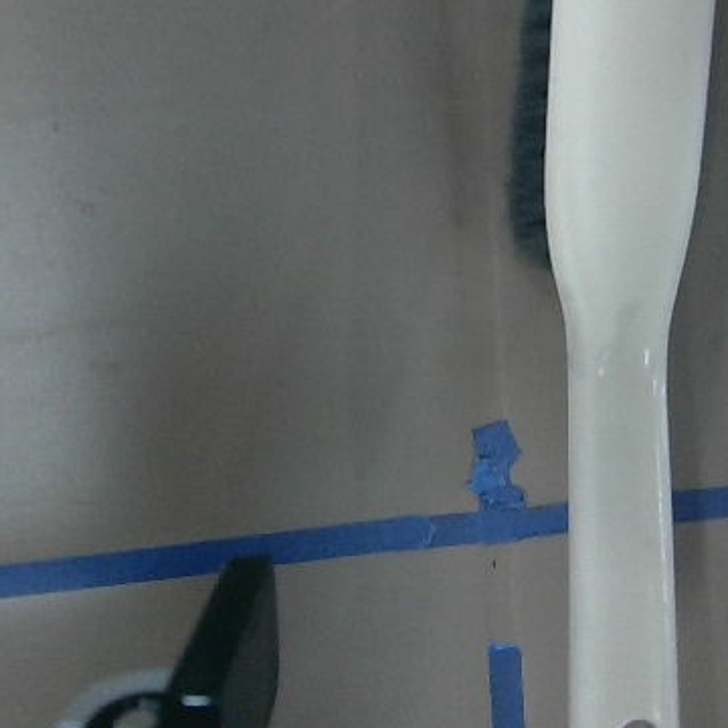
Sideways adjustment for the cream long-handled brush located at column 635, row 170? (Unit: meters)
0.032 right
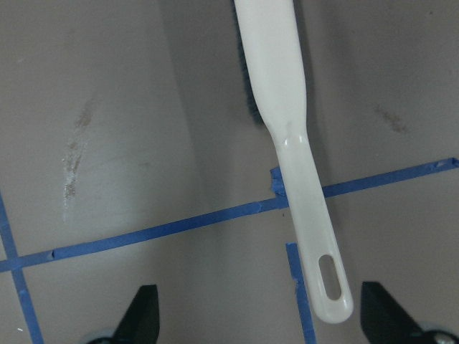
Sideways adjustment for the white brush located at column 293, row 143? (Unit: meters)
0.029 right
